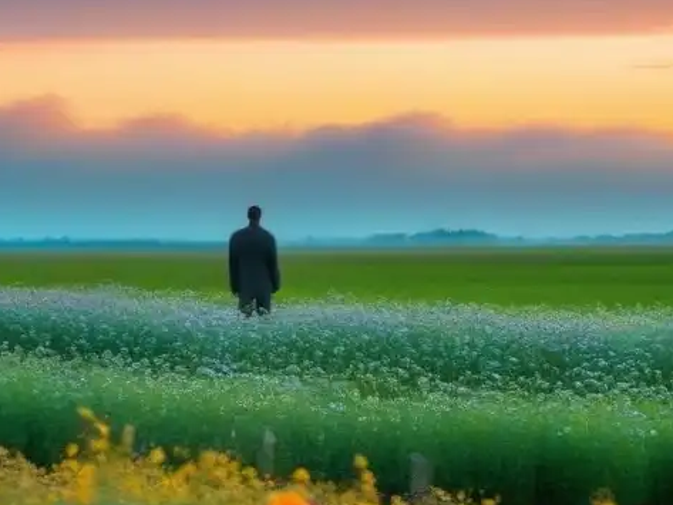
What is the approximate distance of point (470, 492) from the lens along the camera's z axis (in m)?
12.7

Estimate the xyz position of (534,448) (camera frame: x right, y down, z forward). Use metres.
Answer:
(1.70, 1.68, 12.61)

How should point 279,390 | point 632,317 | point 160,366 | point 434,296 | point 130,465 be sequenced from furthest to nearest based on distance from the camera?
1. point 434,296
2. point 632,317
3. point 160,366
4. point 279,390
5. point 130,465

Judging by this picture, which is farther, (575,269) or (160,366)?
(575,269)

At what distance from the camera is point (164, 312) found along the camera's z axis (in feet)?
77.7

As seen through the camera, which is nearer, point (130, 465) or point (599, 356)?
point (130, 465)

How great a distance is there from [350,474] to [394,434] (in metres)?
0.51

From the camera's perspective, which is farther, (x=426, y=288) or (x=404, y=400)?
(x=426, y=288)

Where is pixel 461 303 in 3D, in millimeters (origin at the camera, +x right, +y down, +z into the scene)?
(2835, 1156, 33063)

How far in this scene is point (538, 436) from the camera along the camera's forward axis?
41.6 ft

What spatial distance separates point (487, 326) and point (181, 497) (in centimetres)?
1583

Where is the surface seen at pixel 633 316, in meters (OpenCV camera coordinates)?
(5.47, 1.17, 26.94)

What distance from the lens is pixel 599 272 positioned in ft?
211

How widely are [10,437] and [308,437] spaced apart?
2784mm

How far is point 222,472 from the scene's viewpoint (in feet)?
31.9

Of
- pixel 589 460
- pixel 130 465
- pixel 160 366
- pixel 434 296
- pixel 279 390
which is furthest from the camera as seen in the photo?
pixel 434 296

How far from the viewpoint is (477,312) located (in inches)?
1029

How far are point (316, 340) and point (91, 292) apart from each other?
13.3 metres

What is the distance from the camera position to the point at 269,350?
1956 centimetres

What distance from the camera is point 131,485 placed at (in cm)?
709

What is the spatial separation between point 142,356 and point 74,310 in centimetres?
431

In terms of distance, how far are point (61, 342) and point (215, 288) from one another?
25.3 meters

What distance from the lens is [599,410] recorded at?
553 inches
